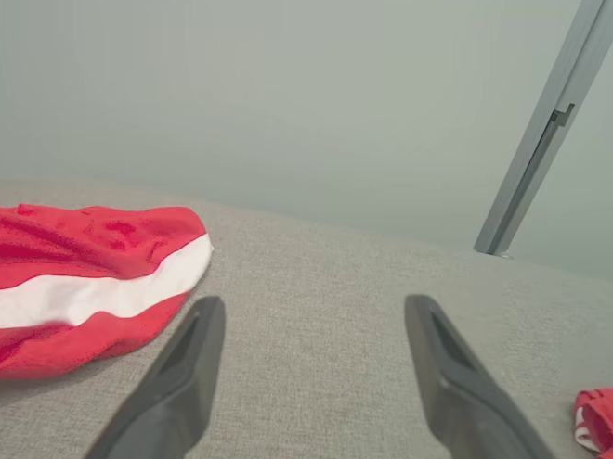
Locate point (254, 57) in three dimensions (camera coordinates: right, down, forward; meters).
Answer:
(-0.073, -0.245, 0.666)

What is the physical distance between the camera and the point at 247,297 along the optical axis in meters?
0.314

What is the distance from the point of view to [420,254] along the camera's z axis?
0.437 m

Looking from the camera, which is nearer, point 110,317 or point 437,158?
point 110,317

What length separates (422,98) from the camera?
0.689 m

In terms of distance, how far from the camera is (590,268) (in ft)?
2.700

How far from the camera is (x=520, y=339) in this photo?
0.326 metres

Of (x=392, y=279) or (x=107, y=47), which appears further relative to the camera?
(x=107, y=47)

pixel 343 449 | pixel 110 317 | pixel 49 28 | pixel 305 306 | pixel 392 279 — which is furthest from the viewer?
pixel 49 28

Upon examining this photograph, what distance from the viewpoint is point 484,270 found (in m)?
0.431

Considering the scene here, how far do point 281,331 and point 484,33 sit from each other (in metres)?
0.561

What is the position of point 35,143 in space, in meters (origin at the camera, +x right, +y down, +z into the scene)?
(-0.420, -0.134, 0.727)

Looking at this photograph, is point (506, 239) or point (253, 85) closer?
point (253, 85)

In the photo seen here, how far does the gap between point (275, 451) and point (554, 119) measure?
2.294 feet

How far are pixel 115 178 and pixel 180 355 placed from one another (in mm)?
731

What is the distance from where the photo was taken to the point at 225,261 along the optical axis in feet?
1.157

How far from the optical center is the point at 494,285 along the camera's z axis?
1.319 ft

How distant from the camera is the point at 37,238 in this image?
0.885 ft

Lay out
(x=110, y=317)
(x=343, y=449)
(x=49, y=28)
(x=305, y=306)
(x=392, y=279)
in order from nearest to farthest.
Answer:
(x=343, y=449)
(x=110, y=317)
(x=305, y=306)
(x=392, y=279)
(x=49, y=28)

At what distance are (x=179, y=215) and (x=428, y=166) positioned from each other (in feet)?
1.629

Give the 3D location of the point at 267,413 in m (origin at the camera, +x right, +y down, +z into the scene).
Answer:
(-0.020, 0.094, 0.232)

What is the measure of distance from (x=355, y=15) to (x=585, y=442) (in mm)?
578

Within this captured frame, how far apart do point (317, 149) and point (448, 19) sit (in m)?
0.262
